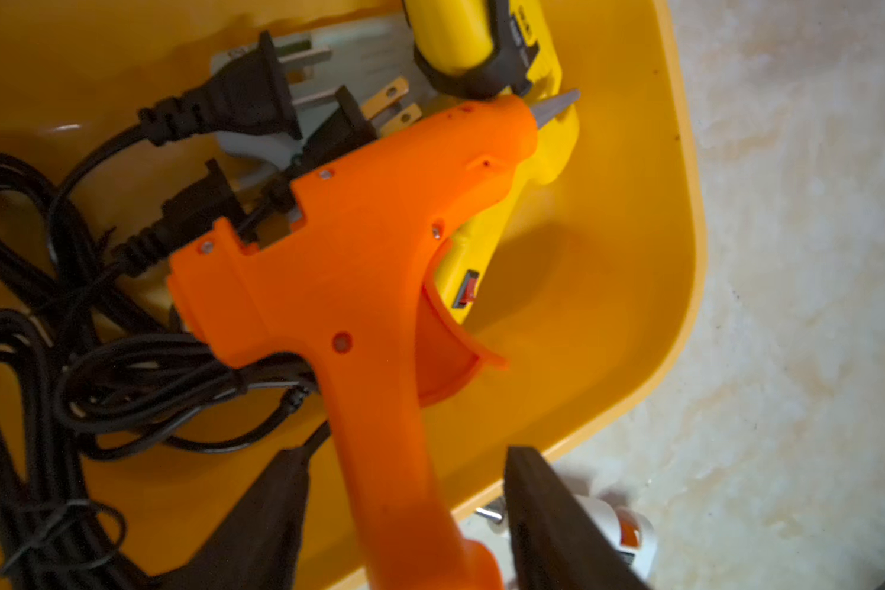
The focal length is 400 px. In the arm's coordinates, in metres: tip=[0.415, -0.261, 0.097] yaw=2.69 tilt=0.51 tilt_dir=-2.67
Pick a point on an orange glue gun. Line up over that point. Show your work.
Orange glue gun: at (359, 262)
Where the gripper would land: (404, 468)
Error right in the image ~ -0.009 m
Error up in the image ~ 0.047 m
Image right, in the arm's axes = (cos(yaw), sin(yaw)) = (cos(2.69), sin(2.69)) = (-0.900, 0.436)
Image up, in the arm's axes = (-sin(yaw), cos(yaw)) = (-0.436, -0.900)
Move = error right * image right + error up * image up = -0.009 * (-0.900, 0.436) + 0.047 * (-0.436, -0.900) = (-0.012, -0.046) m
New position = tip + move = (0.415, -0.261) + (-0.012, -0.046) = (0.403, -0.307) m
Length of the move = sqrt((-0.012)**2 + (-0.046)**2) = 0.048 m
Lined up before moving (within 0.02 m)? 0.048 >= 0.02, so no
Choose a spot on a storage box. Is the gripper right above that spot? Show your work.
Storage box: at (648, 199)
Where the gripper would land: (404, 468)
Error right in the image ~ 0.112 m
Error up in the image ~ 0.062 m
Image right, in the arm's axes = (cos(yaw), sin(yaw)) = (cos(2.69), sin(2.69)) = (-0.900, 0.436)
Image up, in the arm's axes = (-sin(yaw), cos(yaw)) = (-0.436, -0.900)
Move = error right * image right + error up * image up = 0.112 * (-0.900, 0.436) + 0.062 * (-0.436, -0.900) = (-0.128, -0.007) m
New position = tip + move = (0.415, -0.261) + (-0.128, -0.007) = (0.287, -0.268) m
Length of the move = sqrt((-0.128)**2 + (-0.007)**2) = 0.128 m
Lined up (within 0.02 m)? 0.128 >= 0.02, so no
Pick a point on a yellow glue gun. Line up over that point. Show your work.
Yellow glue gun: at (462, 16)
Where the gripper would land: (404, 468)
Error right in the image ~ 0.023 m
Error up in the image ~ 0.108 m
Image right, in the arm's axes = (cos(yaw), sin(yaw)) = (cos(2.69), sin(2.69)) = (-0.900, 0.436)
Image up, in the arm's axes = (-sin(yaw), cos(yaw)) = (-0.436, -0.900)
Move = error right * image right + error up * image up = 0.023 * (-0.900, 0.436) + 0.108 * (-0.436, -0.900) = (-0.068, -0.087) m
New position = tip + move = (0.415, -0.261) + (-0.068, -0.087) = (0.347, -0.348) m
Length of the move = sqrt((-0.068)**2 + (-0.087)**2) = 0.110 m
Lined up before moving (within 0.02 m)? 0.110 >= 0.02, so no
